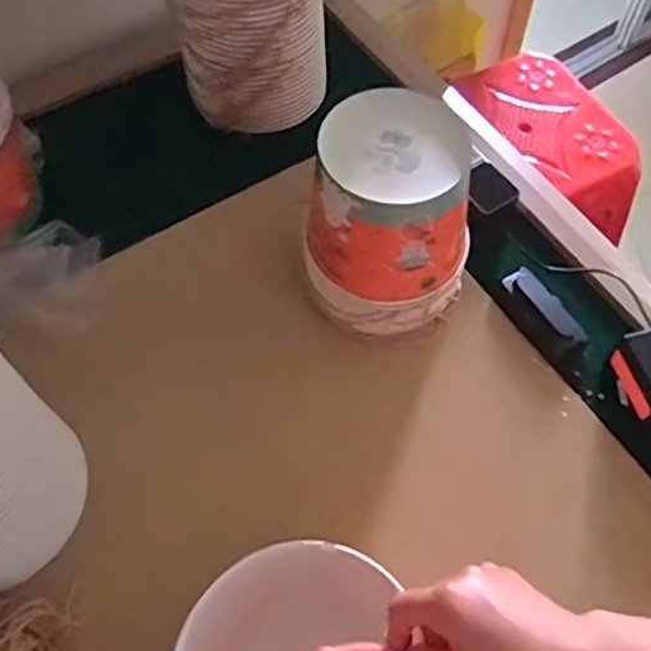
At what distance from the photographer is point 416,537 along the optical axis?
611 millimetres

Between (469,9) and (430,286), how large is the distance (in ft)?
2.855

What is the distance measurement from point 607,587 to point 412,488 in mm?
179

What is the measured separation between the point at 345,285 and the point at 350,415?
121 mm

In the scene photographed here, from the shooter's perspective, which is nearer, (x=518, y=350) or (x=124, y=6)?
(x=518, y=350)

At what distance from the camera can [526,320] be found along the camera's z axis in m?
0.696

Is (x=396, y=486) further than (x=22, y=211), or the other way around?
(x=22, y=211)

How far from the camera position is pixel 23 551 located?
1.861 feet

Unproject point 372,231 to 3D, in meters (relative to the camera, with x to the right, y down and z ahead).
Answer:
(0.040, -0.078, 0.587)

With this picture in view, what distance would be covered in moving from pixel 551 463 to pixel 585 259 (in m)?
0.237

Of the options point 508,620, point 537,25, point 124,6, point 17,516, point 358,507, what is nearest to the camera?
point 508,620

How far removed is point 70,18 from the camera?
945 mm

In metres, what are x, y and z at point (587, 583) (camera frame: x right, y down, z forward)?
(0.219, 0.215, 0.589)

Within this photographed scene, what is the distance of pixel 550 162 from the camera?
1023 mm

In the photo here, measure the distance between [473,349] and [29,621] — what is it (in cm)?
43.5

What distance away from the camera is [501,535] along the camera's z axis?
2.008 ft

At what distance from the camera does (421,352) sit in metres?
0.692

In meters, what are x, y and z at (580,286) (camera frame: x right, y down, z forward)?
(0.269, -0.041, 0.724)

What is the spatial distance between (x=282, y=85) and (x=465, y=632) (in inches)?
23.82

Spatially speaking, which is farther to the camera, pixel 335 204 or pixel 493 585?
pixel 335 204

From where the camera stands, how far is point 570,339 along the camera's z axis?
0.674 metres

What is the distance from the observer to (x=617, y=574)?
592 millimetres

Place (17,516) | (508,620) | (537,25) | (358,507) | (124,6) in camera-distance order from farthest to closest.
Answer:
(537,25), (124,6), (358,507), (17,516), (508,620)
